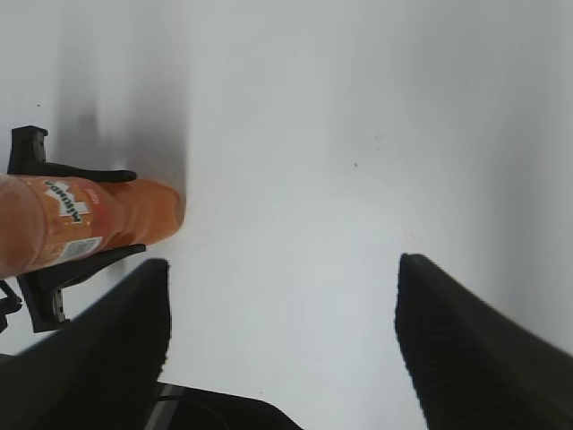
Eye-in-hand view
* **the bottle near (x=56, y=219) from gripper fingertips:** 0.191 meters
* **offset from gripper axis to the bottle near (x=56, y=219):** left by 0.130 meters, down by 0.045 meters
